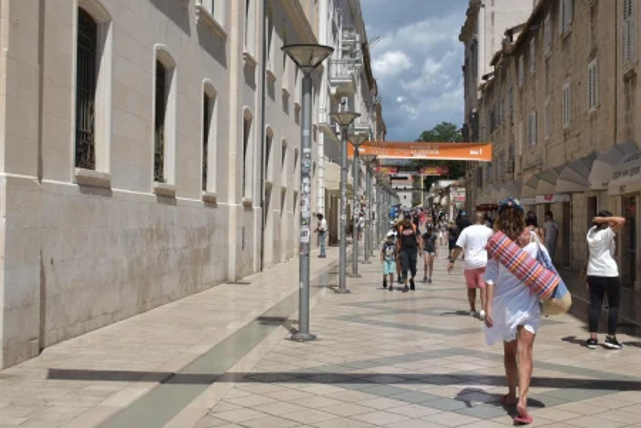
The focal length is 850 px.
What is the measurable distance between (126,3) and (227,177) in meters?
7.35

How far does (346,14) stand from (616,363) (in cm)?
4624

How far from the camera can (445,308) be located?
14786 millimetres

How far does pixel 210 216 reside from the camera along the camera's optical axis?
56.5 feet

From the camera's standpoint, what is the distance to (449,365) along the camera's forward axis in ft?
29.6

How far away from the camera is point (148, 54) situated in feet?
43.8

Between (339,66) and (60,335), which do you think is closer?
(60,335)

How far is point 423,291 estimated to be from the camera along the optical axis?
18.3m

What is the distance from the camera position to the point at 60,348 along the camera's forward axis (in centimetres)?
955

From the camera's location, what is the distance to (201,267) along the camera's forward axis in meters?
16.4

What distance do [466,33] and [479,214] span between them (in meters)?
53.4

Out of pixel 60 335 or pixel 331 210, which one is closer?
pixel 60 335

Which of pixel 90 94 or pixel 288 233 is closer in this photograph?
pixel 90 94

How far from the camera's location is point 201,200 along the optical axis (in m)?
16.6

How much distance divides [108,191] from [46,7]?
285cm

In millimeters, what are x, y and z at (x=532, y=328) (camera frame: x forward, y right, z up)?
(6526, 1623, -879)

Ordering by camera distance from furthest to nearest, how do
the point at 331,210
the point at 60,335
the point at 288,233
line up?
the point at 331,210 > the point at 288,233 > the point at 60,335

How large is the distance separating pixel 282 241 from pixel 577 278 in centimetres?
953

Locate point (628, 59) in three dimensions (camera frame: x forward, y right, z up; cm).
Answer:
(1829, 667, 335)

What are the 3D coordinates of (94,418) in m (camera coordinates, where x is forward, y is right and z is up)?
(6.54, -1.72, -1.56)

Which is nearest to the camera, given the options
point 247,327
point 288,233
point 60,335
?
point 60,335

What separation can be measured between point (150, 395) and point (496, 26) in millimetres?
50402

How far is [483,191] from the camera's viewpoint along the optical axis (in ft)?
158
